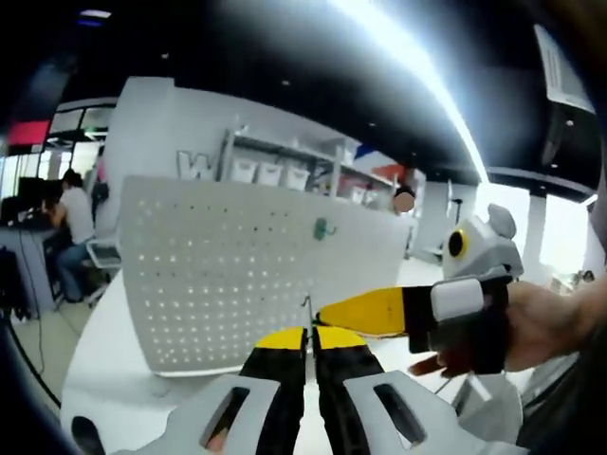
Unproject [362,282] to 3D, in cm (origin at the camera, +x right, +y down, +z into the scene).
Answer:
(14.8, 13.1, 50.1)

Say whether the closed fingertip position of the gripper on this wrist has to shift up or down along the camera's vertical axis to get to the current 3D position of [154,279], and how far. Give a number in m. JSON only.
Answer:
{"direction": "down", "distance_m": 0.020}

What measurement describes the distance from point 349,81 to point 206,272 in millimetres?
2782

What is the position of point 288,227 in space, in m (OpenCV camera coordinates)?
(-0.030, -0.008, 0.347)

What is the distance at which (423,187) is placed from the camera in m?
4.714

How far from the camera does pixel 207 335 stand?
0.966ft

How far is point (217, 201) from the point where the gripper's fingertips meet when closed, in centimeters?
21.5

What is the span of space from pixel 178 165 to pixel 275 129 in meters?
1.515

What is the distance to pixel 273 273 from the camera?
34.8cm

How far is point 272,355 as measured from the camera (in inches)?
2.77

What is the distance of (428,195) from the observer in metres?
4.644

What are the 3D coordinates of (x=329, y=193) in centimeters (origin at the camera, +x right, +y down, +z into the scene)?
(32.8, -52.9, 277.6)

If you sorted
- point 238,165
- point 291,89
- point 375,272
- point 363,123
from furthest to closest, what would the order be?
point 363,123, point 291,89, point 238,165, point 375,272

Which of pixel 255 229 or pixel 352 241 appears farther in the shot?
pixel 352 241

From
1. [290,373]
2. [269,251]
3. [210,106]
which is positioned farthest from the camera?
[210,106]

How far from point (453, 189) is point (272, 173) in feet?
15.541

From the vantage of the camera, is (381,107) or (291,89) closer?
(291,89)

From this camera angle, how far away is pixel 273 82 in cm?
218.0

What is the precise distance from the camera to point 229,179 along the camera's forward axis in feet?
6.657

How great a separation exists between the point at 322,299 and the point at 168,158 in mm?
2647

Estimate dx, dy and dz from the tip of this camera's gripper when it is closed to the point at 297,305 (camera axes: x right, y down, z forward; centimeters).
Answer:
(-1.5, 10.1, 26.9)

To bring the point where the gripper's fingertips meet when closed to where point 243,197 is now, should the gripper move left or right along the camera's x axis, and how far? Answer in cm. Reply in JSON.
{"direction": "left", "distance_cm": 9.2}

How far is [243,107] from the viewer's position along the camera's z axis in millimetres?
2422

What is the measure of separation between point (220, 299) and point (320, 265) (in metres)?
0.204

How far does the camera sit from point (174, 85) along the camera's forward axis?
177.9 centimetres

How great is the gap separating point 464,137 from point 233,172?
11.129 ft

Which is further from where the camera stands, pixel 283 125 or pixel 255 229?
pixel 283 125
